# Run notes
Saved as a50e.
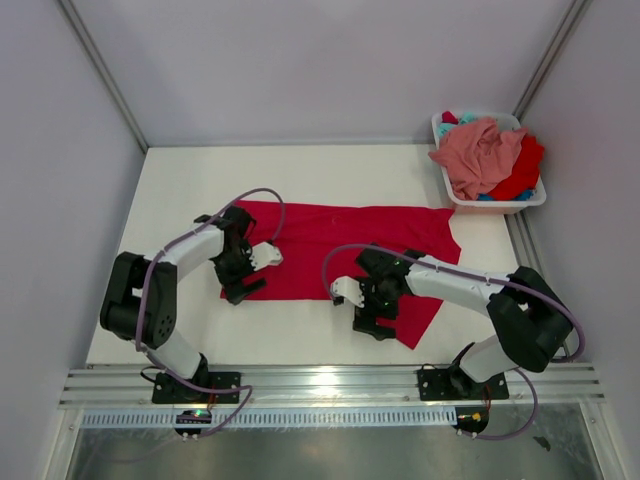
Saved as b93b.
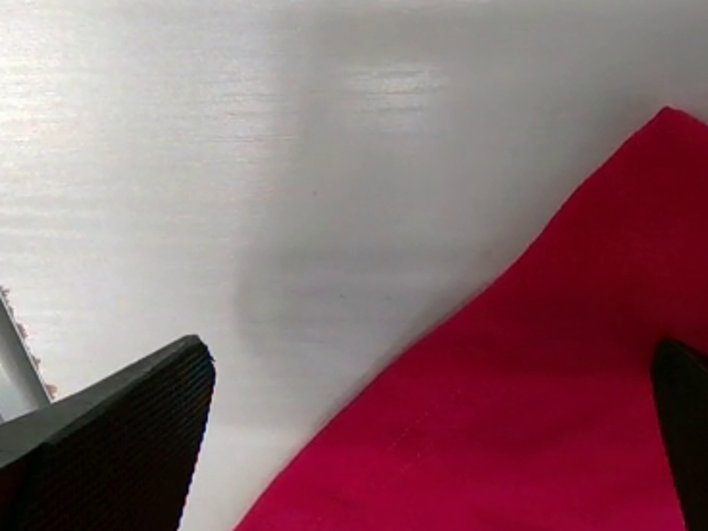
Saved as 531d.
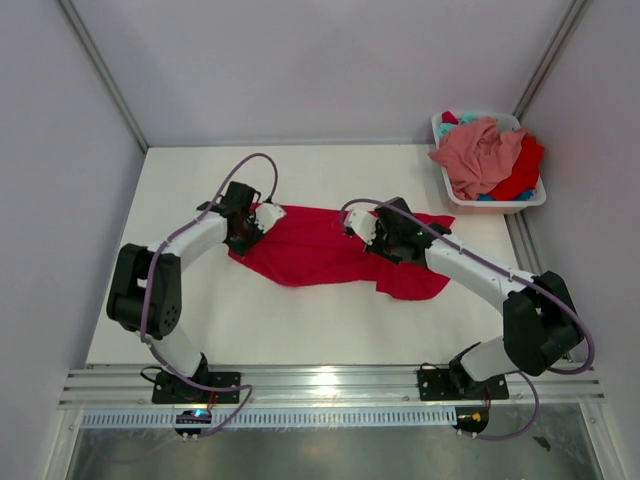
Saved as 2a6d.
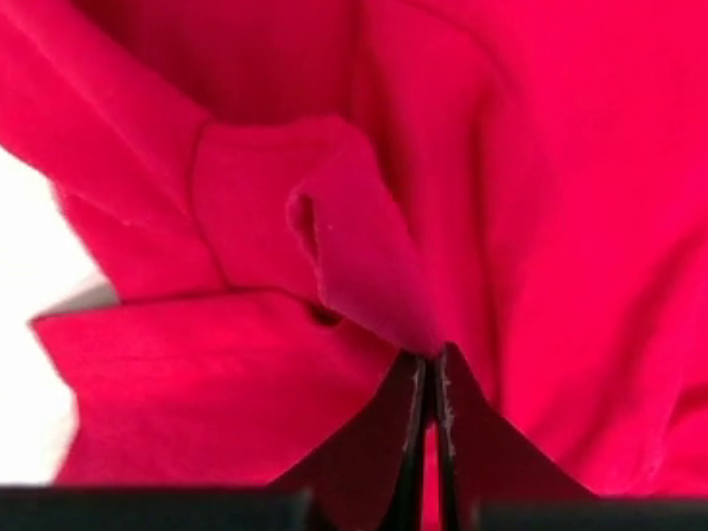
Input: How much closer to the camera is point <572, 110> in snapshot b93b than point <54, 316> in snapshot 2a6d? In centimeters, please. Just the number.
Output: 8.3
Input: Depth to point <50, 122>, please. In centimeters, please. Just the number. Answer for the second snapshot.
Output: 15.0
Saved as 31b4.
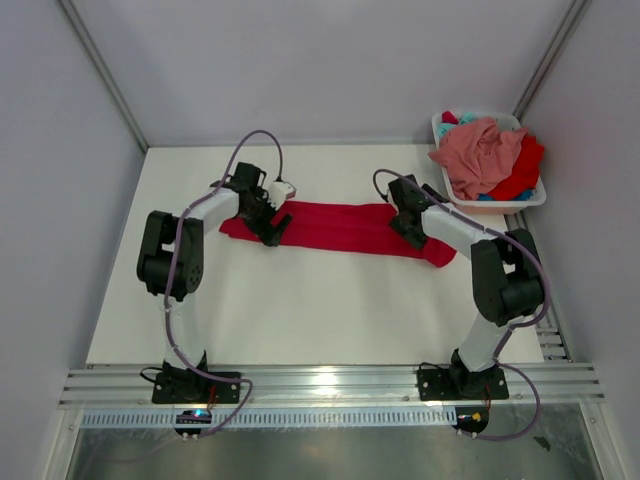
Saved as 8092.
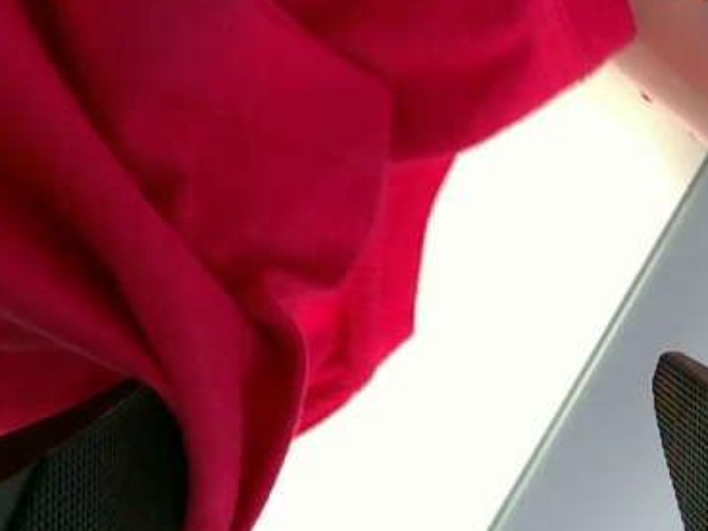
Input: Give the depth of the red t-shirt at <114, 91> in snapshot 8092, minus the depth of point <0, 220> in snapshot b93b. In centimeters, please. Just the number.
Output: -3.4
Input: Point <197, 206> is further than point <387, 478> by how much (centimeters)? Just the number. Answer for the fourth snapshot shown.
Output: 11.0
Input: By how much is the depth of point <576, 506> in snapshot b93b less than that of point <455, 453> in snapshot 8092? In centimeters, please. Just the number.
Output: 15.1
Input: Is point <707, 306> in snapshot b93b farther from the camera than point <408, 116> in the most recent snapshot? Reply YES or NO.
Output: NO.
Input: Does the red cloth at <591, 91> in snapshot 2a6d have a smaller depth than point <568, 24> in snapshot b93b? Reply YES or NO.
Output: NO.
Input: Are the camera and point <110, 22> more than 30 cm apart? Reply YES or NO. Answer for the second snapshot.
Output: NO.
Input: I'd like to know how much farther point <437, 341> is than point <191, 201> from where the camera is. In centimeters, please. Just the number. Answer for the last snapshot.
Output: 12.9
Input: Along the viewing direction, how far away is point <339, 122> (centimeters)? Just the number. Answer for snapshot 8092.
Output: 15.3
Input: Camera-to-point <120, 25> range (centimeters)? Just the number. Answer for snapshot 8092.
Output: 13.0
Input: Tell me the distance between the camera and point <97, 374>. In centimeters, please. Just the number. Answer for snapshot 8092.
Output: 15.6
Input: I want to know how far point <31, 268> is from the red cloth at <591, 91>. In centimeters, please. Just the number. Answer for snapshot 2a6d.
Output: 16.2
